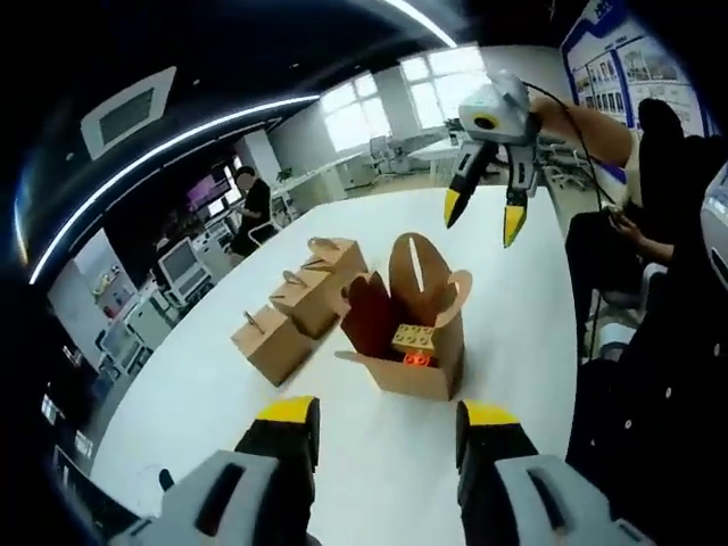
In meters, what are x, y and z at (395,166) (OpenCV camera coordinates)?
(0.261, -2.509, 4.293)

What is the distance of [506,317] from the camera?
0.333 meters

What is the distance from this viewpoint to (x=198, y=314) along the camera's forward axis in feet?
2.371

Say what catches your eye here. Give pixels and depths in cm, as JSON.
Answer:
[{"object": "opened paper box", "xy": [411, 336], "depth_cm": 28.6}]

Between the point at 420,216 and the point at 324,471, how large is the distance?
698 mm

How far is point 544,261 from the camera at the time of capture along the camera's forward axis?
0.395 meters

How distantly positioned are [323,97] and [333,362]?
229.16 inches

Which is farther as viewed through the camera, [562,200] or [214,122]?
[214,122]

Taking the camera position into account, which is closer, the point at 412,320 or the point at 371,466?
the point at 371,466

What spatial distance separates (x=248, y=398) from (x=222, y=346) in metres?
0.231

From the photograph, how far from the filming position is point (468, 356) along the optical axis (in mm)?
307

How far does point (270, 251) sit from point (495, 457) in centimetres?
104.8

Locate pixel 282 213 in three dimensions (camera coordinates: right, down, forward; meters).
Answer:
(-1.872, -1.505, 4.074)

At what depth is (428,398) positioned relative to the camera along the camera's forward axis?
10.88 inches

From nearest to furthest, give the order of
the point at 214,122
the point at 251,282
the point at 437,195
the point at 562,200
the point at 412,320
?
the point at 412,320
the point at 251,282
the point at 437,195
the point at 562,200
the point at 214,122

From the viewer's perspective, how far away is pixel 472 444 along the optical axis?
7.4 centimetres

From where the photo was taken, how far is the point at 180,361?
52.0 centimetres

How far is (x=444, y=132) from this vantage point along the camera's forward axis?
3.636 meters
